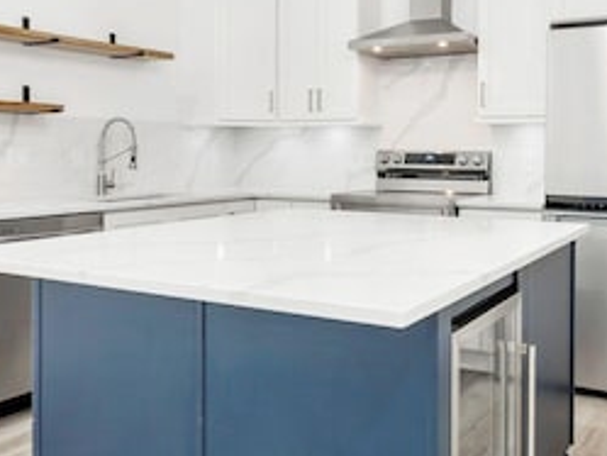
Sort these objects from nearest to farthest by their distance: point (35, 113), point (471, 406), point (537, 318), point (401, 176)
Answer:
point (471, 406) → point (537, 318) → point (35, 113) → point (401, 176)

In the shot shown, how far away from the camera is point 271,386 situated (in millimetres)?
1729

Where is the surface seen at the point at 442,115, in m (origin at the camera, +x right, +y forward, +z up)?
(0.91, 4.68, 0.74)

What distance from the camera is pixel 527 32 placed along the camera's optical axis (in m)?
3.97

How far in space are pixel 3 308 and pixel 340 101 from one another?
2.39 meters

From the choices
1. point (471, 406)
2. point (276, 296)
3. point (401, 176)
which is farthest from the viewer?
point (401, 176)

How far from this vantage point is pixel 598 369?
3598 mm

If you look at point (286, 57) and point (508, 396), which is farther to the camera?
point (286, 57)

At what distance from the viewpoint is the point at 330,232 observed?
241cm

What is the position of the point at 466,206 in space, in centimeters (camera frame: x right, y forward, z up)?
(94, 415, 13)

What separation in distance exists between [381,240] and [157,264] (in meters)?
0.72

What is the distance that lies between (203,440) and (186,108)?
3.62 metres

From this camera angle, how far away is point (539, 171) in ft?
14.4

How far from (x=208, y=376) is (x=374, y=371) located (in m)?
0.45

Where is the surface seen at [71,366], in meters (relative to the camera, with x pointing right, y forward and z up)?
(-0.62, 2.08, -0.37)

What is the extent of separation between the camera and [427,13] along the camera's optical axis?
176 inches

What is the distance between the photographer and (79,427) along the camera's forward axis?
2.09 metres

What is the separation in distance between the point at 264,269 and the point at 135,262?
0.34 metres

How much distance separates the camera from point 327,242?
2.19 metres

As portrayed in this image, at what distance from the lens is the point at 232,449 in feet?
5.93

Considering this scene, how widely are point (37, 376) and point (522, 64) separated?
301 cm

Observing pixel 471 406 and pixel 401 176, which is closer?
pixel 471 406

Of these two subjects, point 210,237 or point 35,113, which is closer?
point 210,237
